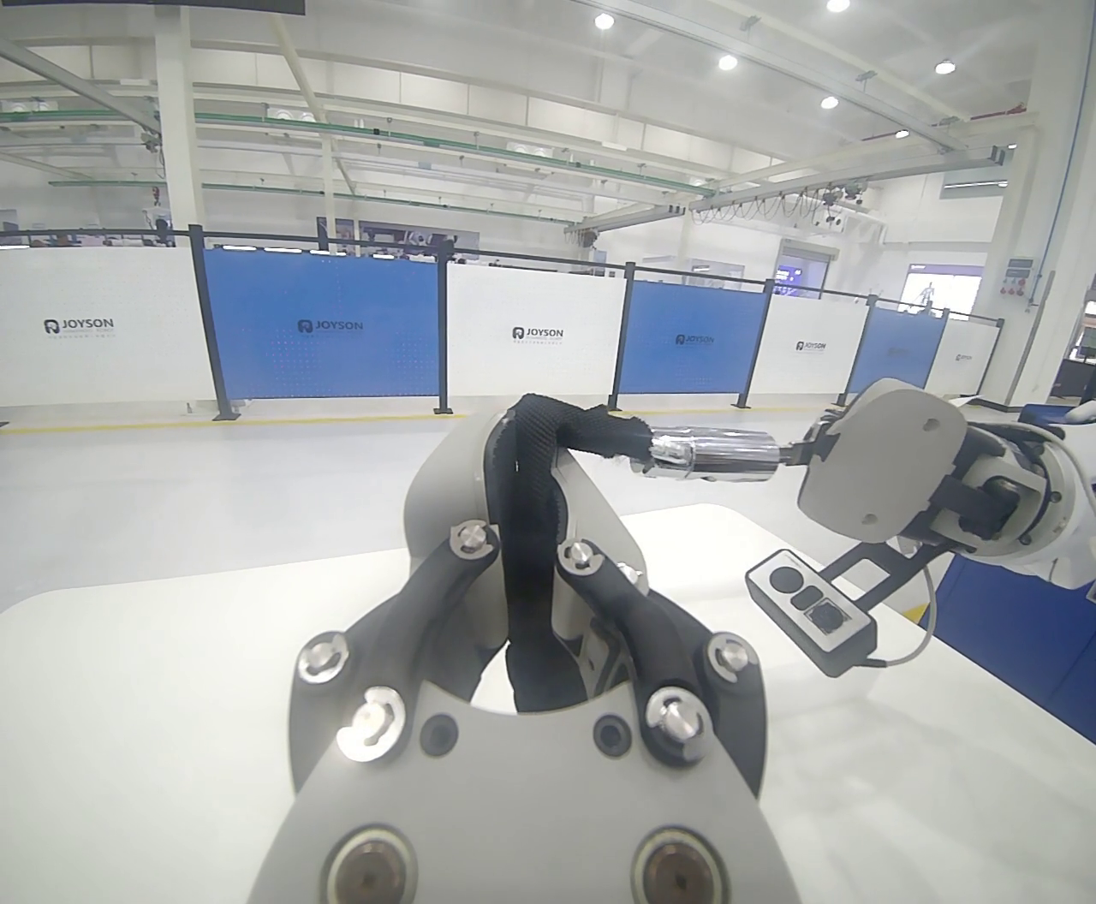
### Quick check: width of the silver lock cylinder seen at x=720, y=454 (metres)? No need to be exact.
0.02 meters

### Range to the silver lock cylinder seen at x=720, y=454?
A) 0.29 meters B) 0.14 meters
B

